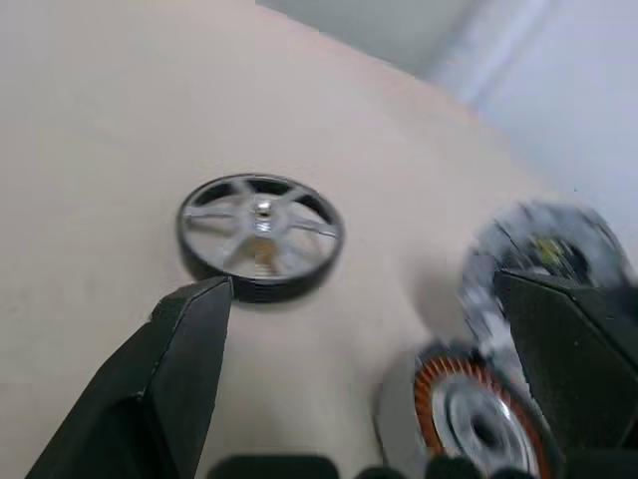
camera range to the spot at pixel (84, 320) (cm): 14.3
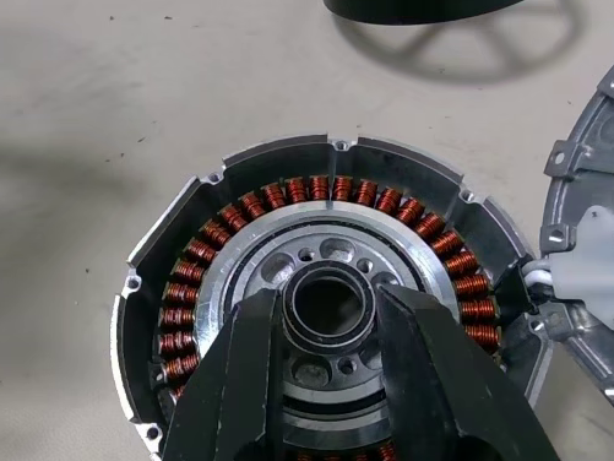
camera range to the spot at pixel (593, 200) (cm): 10.2
